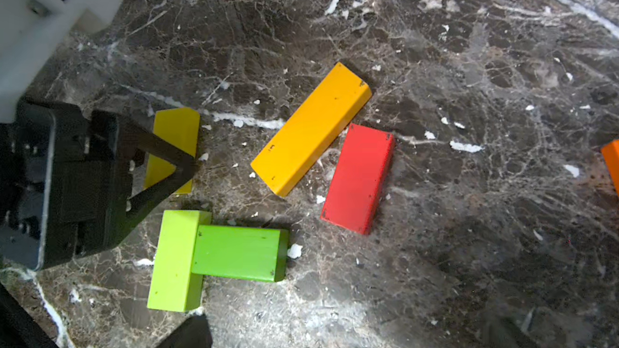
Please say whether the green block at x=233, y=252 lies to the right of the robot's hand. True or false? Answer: False
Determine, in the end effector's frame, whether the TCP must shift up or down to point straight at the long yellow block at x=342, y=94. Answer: up
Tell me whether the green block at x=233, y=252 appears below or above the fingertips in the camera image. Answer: Above
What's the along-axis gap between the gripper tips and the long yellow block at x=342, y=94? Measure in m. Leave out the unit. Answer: 0.14
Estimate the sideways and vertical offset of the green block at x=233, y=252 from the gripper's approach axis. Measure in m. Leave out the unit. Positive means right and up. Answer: -0.07, -0.06
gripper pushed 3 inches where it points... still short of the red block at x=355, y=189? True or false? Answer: True
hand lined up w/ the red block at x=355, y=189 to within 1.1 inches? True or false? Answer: True
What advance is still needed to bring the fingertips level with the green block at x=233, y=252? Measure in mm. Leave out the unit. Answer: 90
